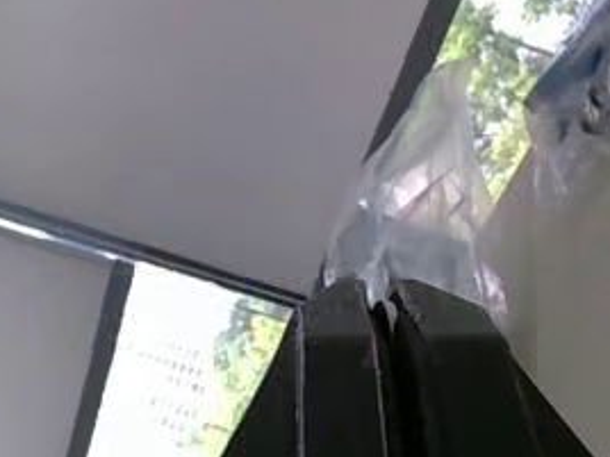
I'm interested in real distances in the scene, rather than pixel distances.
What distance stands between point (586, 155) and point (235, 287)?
0.59 m

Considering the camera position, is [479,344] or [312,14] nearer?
[479,344]

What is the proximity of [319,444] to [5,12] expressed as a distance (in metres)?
0.89

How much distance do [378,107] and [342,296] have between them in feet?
2.74

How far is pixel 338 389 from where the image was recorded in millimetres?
71

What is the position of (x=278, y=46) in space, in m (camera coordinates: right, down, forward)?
(-0.026, -0.176, 0.878)

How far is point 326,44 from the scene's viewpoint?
872 mm

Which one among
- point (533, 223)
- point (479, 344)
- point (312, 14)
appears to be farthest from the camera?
point (312, 14)

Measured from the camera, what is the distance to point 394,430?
2.86 inches

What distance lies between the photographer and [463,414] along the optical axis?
0.222 feet

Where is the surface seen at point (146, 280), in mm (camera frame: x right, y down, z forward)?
(-182, 61, 1039)

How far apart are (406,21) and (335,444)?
817mm

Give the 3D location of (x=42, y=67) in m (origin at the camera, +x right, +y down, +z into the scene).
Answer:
(-0.265, -0.162, 0.909)

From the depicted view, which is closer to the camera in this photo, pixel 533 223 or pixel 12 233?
pixel 533 223

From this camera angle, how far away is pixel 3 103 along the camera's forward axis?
94.0cm

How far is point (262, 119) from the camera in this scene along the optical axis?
93.3 centimetres

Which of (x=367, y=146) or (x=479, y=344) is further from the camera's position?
(x=367, y=146)

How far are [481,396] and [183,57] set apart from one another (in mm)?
853

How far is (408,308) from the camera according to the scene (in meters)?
0.08

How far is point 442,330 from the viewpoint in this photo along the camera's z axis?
0.253 feet

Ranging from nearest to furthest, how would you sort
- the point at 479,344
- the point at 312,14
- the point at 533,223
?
the point at 479,344 < the point at 533,223 < the point at 312,14

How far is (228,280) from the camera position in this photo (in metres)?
1.05

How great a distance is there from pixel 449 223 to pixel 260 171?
374 millimetres
